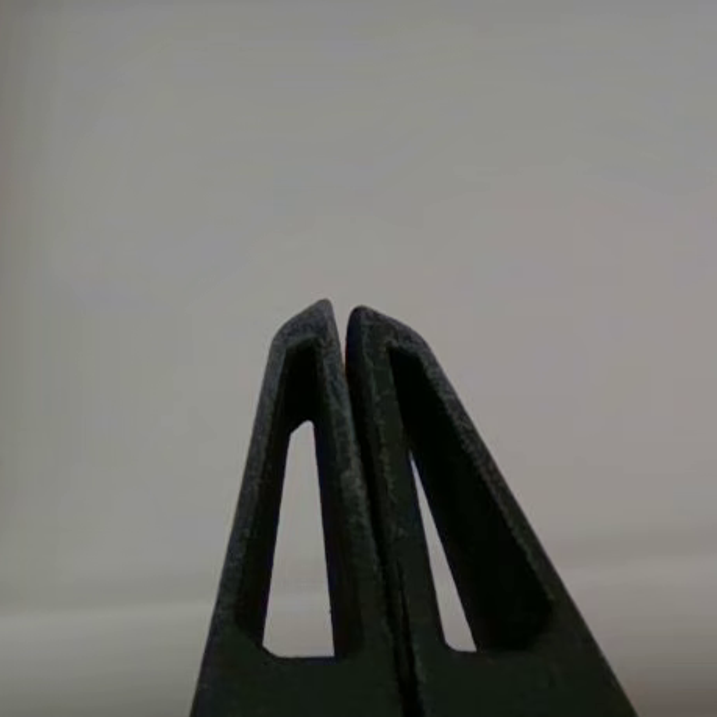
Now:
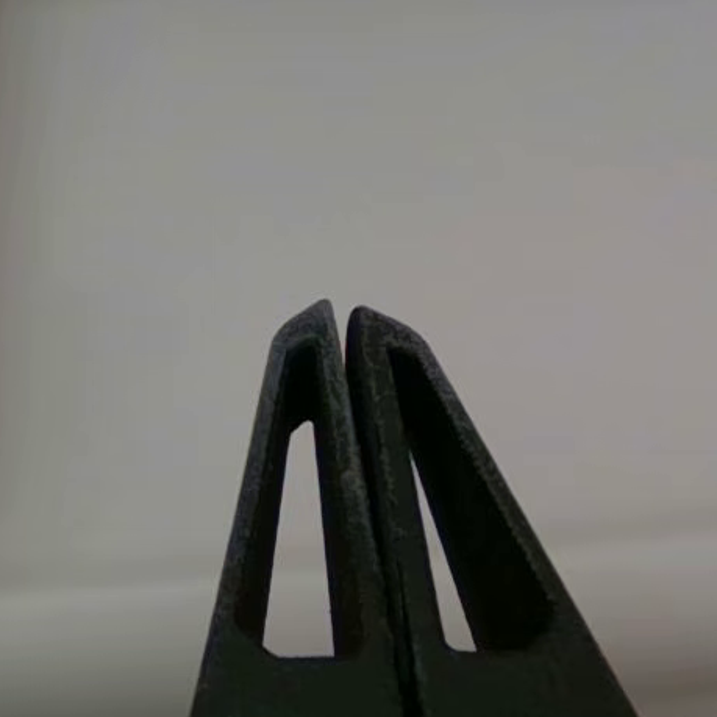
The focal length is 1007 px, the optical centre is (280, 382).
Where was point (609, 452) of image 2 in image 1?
[609, 469]
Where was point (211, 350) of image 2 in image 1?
[207, 366]
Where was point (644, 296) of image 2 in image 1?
[644, 310]
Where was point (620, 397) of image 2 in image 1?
[620, 414]
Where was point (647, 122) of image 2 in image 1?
[647, 133]
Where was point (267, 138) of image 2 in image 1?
[264, 149]
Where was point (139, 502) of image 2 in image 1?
[133, 521]
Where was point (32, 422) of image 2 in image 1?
[25, 439]
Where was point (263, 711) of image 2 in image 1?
on the gripper
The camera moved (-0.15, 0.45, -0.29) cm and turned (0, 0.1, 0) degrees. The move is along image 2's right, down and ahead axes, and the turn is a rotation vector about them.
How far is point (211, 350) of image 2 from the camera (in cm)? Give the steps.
Same point in image 1: (207, 366)
Lens distortion: small
Without the rotation = (207, 366) rotated by (0, -0.1, 0) degrees = (205, 366)
Shift in y = 366 - 350 = 16 px
Pixels from centre = 366 - 382 = -16 px
Depth = (focal length * move down - pixels from centre * move ahead) / shift = (1007 * 0.45 - (-16) * (-0.29)) / 16 = (453.15 - 4.64) / 16 = 448.51 / 16 = 28.0 cm
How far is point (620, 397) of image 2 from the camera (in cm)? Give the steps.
Same point in image 1: (620, 414)
Lens distortion: small
Without the rotation = (620, 414) rotated by (0, -0.1, 0) degrees = (618, 414)
Shift in y = 414 - 397 = 17 px
Pixels from centre = 414 - 382 = 32 px
Depth = (focal length * move down - pixels from centre * move ahead) / shift = (1007 * 0.45 - 32 * (-0.29)) / 17 = (453.15 - (-9.28)) / 17 = 462.43 / 17 = 27.2 cm
